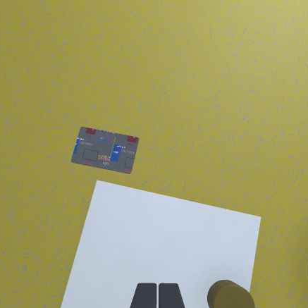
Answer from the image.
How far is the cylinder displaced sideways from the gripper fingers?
right 7.7cm
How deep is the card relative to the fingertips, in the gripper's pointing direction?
29.6cm
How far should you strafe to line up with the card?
left 7.4cm
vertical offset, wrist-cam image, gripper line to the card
up 7.2cm
